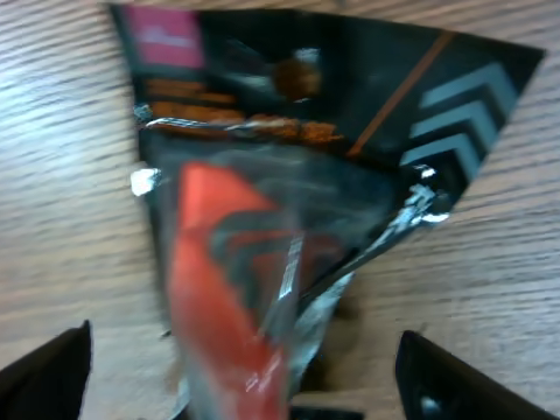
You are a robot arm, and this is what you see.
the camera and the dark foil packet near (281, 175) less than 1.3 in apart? no
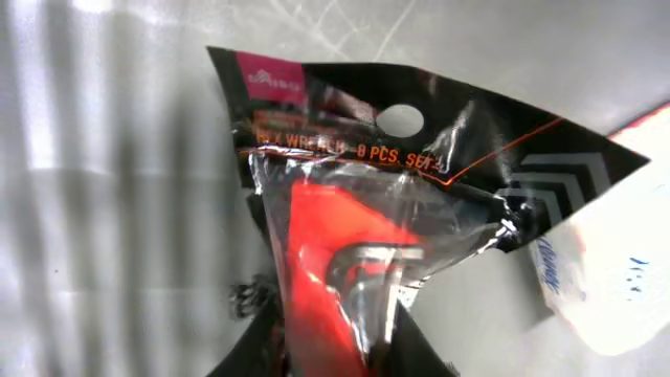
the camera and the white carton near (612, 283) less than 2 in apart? no
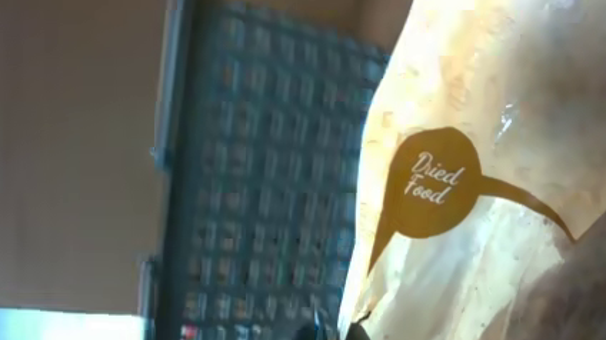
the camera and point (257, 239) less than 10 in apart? no
